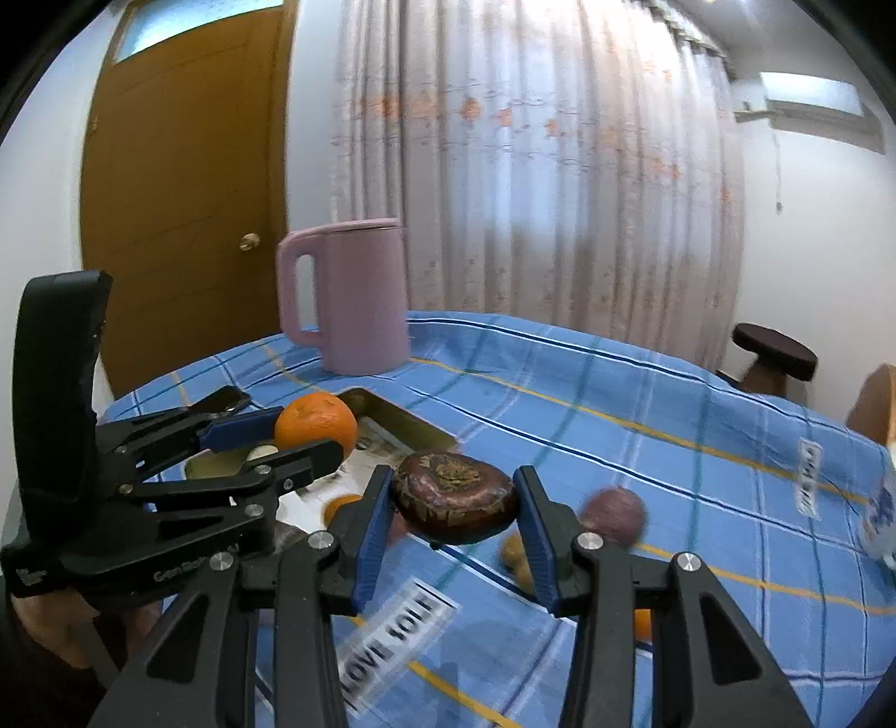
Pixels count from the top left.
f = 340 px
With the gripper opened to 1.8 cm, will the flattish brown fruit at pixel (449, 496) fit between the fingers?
No
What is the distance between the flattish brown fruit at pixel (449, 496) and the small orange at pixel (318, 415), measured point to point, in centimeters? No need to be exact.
The vector from the flattish brown fruit at pixel (449, 496) to the small orange at pixel (318, 415) has a length of 10 cm.
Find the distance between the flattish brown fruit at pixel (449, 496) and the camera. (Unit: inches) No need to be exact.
From the lens, the flattish brown fruit at pixel (449, 496) is about 4 in away.
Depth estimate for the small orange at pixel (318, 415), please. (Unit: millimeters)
The small orange at pixel (318, 415) is at a depth of 169 mm.
